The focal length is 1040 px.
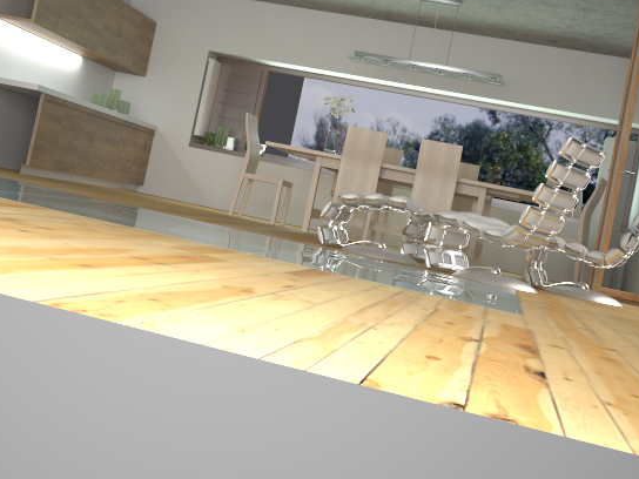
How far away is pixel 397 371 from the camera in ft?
5.82

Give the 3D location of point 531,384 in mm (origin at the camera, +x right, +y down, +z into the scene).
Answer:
(388, 264, 2007)

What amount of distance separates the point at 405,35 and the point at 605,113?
2.26 meters

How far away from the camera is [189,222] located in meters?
6.20

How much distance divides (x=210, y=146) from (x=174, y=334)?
415 inches

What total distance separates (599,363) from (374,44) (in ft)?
30.2

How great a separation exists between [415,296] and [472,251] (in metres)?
5.57

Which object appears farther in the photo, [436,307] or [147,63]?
[147,63]

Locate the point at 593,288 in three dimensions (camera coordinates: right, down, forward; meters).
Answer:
(2.12, 0.37, 8.42)

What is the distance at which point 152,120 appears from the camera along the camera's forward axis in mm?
12029

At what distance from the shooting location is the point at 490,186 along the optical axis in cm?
918

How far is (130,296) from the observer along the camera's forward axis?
6.51ft

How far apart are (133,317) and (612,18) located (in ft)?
28.1

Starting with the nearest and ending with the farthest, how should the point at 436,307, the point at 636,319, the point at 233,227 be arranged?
the point at 436,307 < the point at 636,319 < the point at 233,227

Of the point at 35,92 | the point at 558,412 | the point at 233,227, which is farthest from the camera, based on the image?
the point at 35,92

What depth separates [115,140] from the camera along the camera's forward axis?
10.9 metres

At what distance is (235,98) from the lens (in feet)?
40.2

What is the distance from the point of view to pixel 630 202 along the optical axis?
8541 mm

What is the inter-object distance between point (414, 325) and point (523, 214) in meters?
3.99

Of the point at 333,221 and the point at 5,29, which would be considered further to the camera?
the point at 5,29

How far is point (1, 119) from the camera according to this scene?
9617 millimetres

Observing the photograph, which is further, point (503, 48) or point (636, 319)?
point (503, 48)

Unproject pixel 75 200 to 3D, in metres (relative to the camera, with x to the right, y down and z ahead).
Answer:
(-1.40, -0.22, 5.90)
